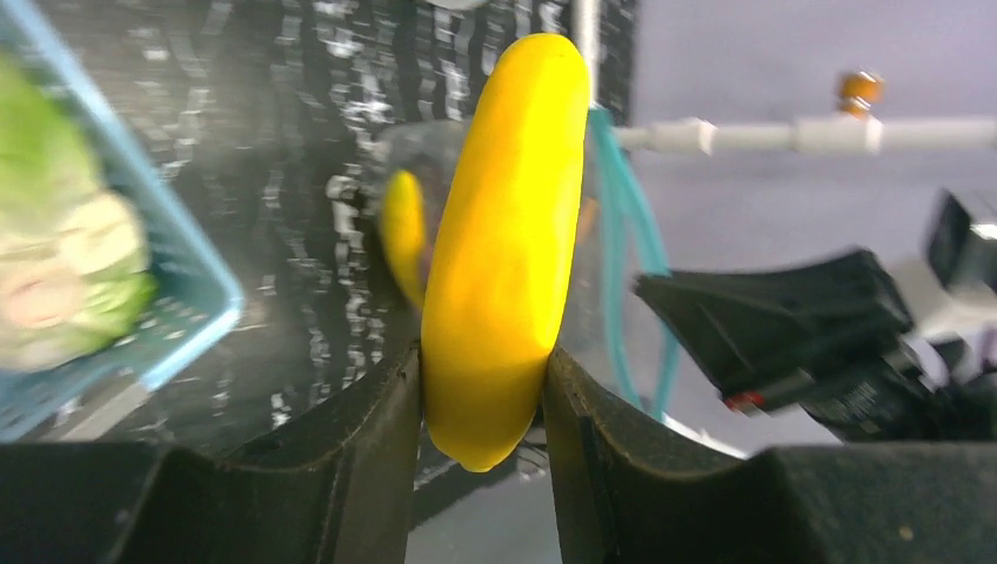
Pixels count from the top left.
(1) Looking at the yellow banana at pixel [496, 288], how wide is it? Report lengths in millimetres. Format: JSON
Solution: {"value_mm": 36}
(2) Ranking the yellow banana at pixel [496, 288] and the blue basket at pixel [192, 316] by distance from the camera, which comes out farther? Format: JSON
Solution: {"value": "blue basket"}
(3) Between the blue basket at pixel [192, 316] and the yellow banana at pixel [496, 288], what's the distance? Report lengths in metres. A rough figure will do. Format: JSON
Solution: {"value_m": 0.22}
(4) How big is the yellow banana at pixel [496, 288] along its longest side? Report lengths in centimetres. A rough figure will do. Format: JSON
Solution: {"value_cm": 13}
